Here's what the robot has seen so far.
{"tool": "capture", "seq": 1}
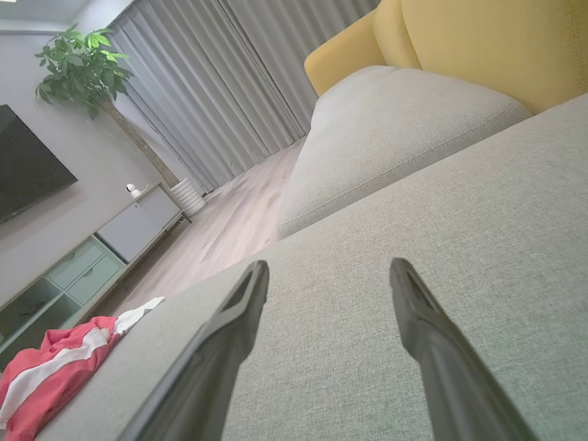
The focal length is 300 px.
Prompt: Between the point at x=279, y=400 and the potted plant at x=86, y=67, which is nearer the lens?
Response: The point at x=279, y=400.

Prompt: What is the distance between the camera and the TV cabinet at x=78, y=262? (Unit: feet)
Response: 6.9 feet.

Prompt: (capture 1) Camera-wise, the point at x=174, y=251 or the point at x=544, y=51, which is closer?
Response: The point at x=544, y=51.

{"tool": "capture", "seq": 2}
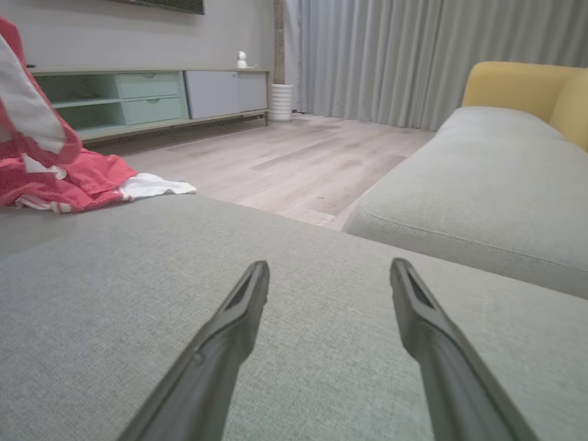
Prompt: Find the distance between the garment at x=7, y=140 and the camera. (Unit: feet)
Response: 1.2 feet.

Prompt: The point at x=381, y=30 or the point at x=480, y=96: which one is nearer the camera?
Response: The point at x=480, y=96.

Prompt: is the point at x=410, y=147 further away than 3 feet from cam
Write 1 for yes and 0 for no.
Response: 1

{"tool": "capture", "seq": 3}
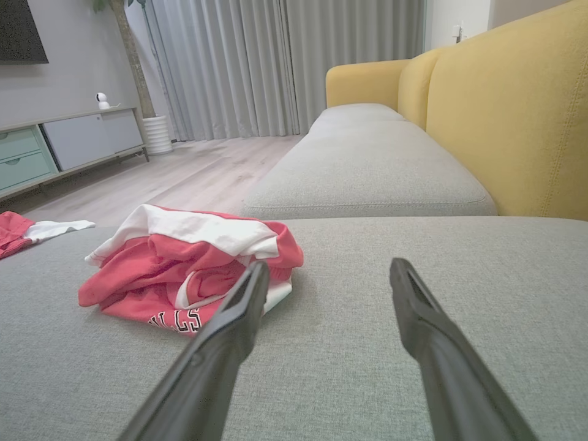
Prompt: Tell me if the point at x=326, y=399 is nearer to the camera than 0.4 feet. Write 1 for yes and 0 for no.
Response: 0

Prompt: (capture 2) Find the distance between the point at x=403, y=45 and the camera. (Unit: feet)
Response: 10.3 feet.

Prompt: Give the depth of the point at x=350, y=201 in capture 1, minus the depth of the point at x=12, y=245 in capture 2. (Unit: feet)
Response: 0.9 feet.

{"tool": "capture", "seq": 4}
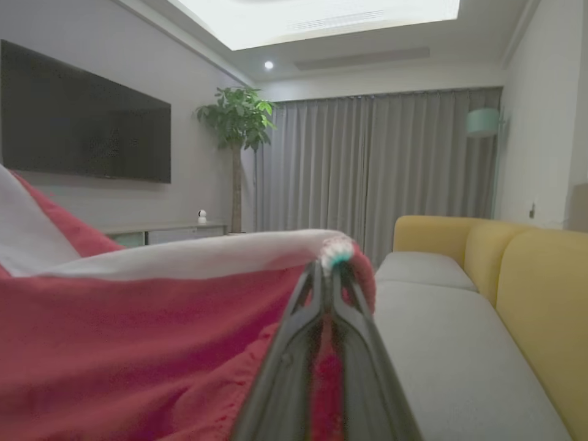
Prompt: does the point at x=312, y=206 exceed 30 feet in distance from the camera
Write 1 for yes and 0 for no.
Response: 0

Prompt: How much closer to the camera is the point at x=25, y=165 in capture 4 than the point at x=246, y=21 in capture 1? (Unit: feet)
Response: 4.6 feet.

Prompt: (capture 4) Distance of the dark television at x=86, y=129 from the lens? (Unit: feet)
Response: 7.3 feet.

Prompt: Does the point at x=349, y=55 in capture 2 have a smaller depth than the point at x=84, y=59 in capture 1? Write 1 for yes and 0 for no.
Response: 0

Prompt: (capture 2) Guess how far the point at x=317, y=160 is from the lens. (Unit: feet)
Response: 6.6 feet.

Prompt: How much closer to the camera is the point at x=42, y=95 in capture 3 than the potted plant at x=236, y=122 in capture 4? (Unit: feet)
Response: 3.1 feet.

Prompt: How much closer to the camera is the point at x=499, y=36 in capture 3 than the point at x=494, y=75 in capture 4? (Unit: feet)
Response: 7.8 feet.

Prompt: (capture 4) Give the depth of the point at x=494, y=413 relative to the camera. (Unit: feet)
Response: 1.6 feet.

